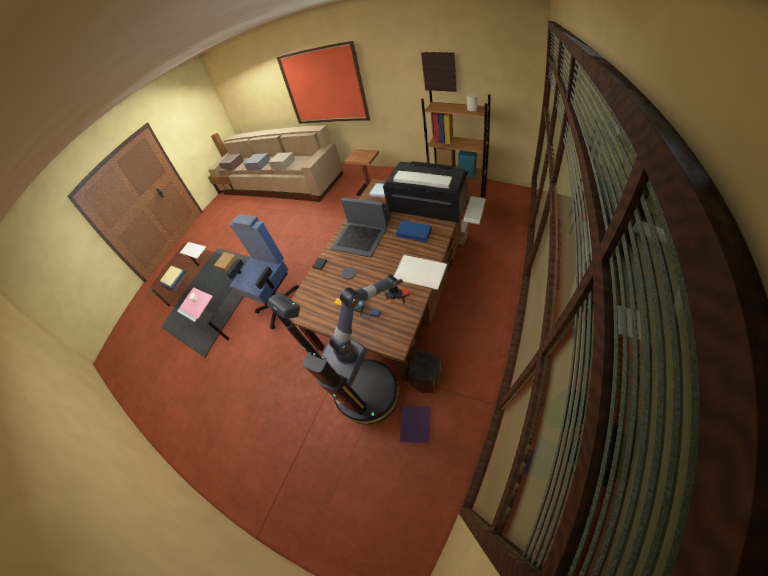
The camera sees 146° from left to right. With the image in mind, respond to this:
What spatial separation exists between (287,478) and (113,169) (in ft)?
17.110

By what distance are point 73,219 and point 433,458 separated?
19.463ft

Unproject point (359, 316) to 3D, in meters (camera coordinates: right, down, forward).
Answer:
(-0.196, 0.228, 2.390)

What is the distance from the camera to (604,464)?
1.132 ft

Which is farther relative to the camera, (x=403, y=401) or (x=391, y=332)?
(x=403, y=401)

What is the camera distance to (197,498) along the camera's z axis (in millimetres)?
2117

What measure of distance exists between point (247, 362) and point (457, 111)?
12.261 feet

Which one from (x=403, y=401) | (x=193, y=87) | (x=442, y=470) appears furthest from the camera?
(x=193, y=87)

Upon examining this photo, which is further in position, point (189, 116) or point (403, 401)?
point (189, 116)

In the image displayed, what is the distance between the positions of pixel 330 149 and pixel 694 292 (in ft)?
16.103

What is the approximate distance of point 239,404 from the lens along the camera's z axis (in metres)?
2.845

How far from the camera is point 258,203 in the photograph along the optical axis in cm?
502.0

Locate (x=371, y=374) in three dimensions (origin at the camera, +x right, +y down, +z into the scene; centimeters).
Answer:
(-11.1, 76.9, 260.0)

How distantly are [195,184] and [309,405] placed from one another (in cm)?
502.3

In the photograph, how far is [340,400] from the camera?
209.7cm

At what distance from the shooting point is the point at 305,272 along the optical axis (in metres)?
3.798

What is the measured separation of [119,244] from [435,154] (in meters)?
5.382

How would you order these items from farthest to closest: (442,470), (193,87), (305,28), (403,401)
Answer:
(193,87) → (305,28) → (403,401) → (442,470)

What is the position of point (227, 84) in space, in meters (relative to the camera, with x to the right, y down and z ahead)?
(-3.082, -4.007, 4.409)

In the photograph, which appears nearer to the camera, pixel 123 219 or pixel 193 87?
pixel 123 219

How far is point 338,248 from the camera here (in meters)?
2.855

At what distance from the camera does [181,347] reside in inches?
134.18

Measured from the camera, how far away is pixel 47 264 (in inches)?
98.83
